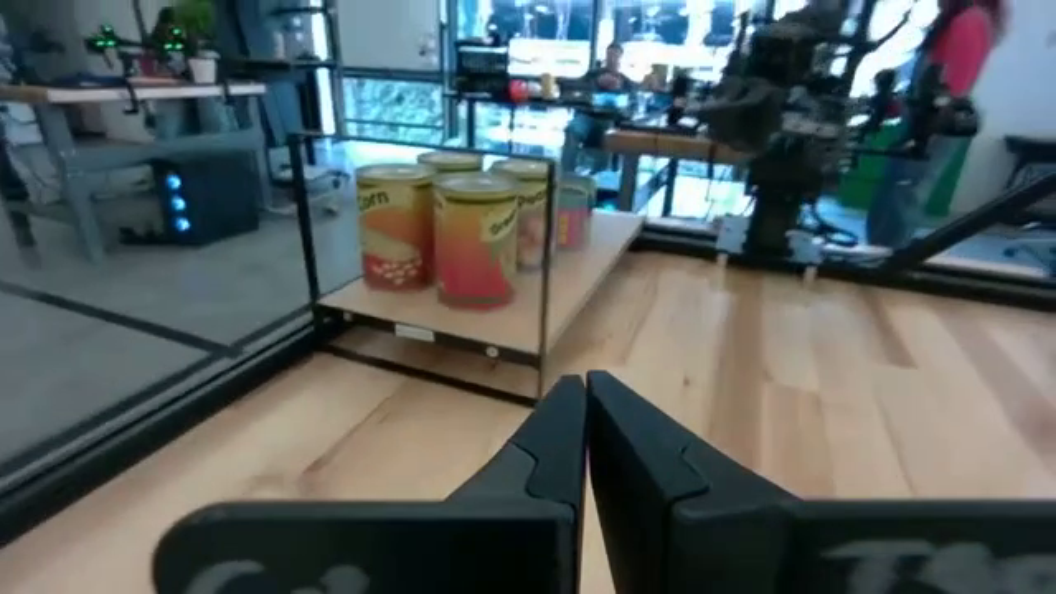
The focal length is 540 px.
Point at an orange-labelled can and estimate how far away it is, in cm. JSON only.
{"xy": [393, 187], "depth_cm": 42.8}
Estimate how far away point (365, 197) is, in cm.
43.5
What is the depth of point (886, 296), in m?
0.628
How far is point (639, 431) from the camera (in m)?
0.077
